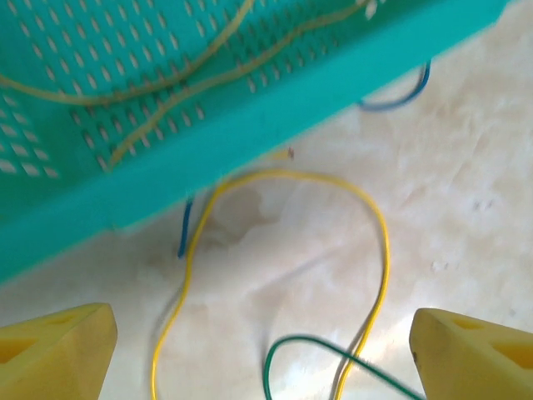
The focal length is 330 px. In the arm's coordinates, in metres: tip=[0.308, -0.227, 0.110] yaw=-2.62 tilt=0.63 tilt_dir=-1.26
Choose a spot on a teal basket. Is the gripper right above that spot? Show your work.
Teal basket: pixel (249, 108)
Where the gripper would land: (236, 289)
Gap right in the image ~ -0.006 m (measured parallel to the ground, though from here the point appears right of the landing spot)
Gap up in the image ~ 0.059 m
Image right, in the arm's axes = (cos(yaw), sin(yaw)) = (cos(-2.62), sin(-2.62)) = (-0.867, -0.498)
Image up, in the arm's axes = (-sin(yaw), cos(yaw)) = (0.498, -0.867)
Move = gap right * image right + gap up * image up = -0.006 * (-0.867, -0.498) + 0.059 * (0.498, -0.867) = (0.035, -0.048) m
Target = tip + move = (0.308, -0.227) + (0.035, -0.048) = (0.343, -0.275) m
Length of the move = sqrt(0.035**2 + (-0.048)**2) = 0.059 m
Lined up (within 0.02 m)? 0.059 >= 0.02, so no
